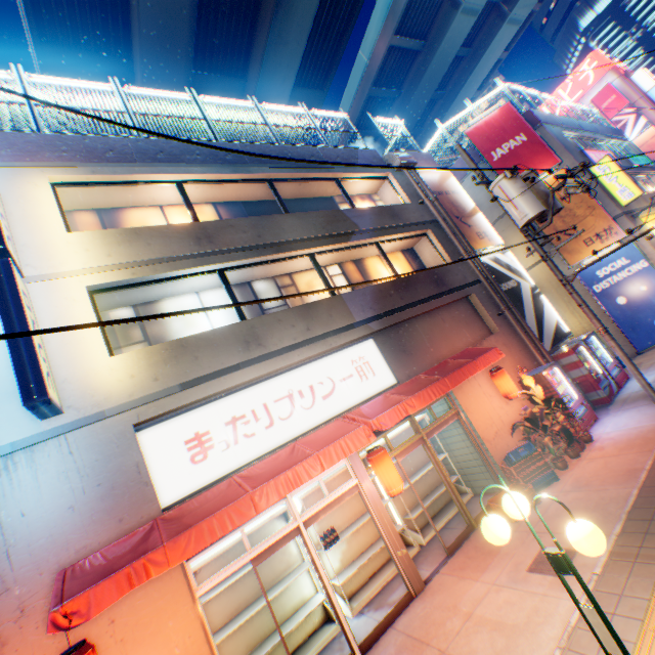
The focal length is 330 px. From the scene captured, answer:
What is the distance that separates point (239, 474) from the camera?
596 cm

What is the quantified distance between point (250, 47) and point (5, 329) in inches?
916

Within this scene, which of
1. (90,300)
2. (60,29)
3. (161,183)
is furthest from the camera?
(60,29)

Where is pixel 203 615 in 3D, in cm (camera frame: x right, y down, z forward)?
(-196, 454, 516)

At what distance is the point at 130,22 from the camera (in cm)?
1666

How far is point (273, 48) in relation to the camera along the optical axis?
19.5 meters

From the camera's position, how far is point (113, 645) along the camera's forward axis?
14.9ft

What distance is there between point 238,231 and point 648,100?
68067 mm

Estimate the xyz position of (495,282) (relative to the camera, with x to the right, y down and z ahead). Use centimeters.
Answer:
(635, -168, 1236)

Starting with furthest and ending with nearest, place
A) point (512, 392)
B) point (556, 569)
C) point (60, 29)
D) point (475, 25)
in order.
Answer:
point (475, 25) → point (60, 29) → point (512, 392) → point (556, 569)

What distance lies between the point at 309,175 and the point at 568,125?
1793 cm

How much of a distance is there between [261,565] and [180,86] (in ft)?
77.2

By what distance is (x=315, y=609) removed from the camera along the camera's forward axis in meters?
7.27

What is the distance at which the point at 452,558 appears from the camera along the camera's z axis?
23.6 feet

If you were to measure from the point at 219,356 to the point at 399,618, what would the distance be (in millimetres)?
6195

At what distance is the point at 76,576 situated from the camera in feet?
14.5

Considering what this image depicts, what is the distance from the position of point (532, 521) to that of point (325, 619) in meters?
4.99

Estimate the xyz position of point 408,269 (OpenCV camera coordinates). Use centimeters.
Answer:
(318, -226, 1281)

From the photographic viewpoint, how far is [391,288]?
10336 mm

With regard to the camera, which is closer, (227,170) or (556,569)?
(556,569)

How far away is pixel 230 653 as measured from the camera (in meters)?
6.38

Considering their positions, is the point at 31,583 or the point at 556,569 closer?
the point at 556,569

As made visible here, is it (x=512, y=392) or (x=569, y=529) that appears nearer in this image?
(x=569, y=529)
